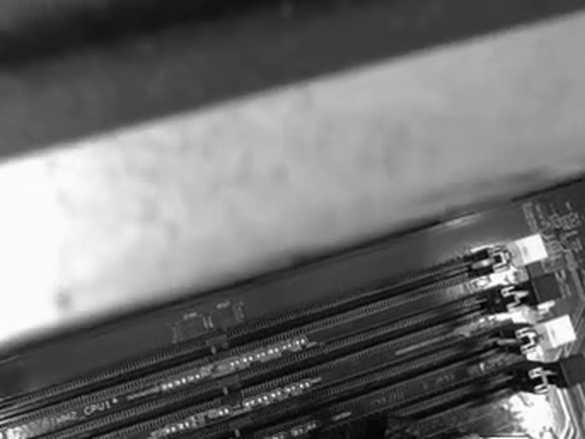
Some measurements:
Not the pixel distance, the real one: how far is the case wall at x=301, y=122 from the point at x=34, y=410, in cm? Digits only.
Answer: 16.0
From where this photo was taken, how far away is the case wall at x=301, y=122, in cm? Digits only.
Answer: 2.7
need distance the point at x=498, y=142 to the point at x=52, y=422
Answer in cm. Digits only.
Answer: 16.2
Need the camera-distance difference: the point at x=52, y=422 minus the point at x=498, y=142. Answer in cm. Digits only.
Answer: 13.8
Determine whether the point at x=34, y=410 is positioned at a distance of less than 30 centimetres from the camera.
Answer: yes
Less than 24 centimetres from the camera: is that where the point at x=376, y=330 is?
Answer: yes
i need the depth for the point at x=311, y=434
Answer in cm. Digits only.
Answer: 16.9
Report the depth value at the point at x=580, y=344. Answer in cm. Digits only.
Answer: 17.8
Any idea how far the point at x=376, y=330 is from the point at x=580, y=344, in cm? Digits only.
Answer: 5.7
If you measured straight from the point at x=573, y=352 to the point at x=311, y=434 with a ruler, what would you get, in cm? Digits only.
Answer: 7.3
